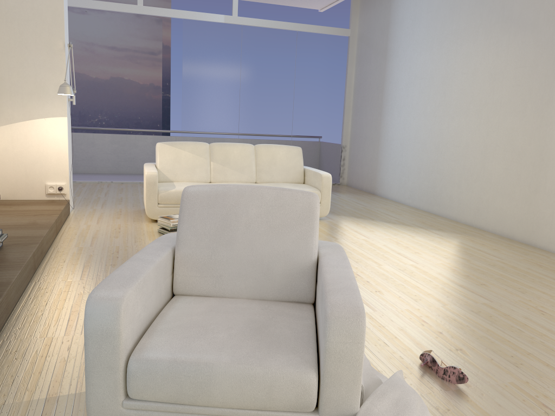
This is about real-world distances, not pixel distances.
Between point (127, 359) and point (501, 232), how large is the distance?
486 centimetres

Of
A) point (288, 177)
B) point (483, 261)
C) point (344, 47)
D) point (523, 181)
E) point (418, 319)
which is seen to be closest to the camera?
point (418, 319)

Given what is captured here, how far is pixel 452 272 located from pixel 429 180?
2979 millimetres

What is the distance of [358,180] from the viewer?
8.78m

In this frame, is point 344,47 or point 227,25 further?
point 344,47

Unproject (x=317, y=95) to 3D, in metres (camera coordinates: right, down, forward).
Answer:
(0.74, -2.06, 8.82)

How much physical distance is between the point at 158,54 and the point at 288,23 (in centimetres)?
724

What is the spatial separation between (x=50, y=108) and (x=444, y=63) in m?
4.89

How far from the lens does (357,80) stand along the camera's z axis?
28.8ft

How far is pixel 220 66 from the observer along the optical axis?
27.0 feet

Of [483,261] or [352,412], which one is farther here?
[483,261]

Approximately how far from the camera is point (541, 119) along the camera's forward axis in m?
4.88

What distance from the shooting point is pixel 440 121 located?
21.2 ft

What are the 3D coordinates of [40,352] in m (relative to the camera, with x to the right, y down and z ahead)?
(-1.14, 0.70, 2.31)

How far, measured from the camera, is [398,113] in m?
7.47

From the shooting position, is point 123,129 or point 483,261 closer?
point 483,261

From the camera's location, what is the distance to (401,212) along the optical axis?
660 centimetres

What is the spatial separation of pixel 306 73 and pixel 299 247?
7.11 metres

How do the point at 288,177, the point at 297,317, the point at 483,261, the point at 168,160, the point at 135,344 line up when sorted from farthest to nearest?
the point at 288,177 > the point at 168,160 > the point at 483,261 > the point at 297,317 > the point at 135,344

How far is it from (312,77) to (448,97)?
305 cm

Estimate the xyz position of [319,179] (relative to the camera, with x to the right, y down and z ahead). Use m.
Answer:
(0.51, -0.35, 5.79)

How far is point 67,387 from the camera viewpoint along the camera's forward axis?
6.68ft

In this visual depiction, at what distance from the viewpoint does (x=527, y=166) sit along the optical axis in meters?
5.06
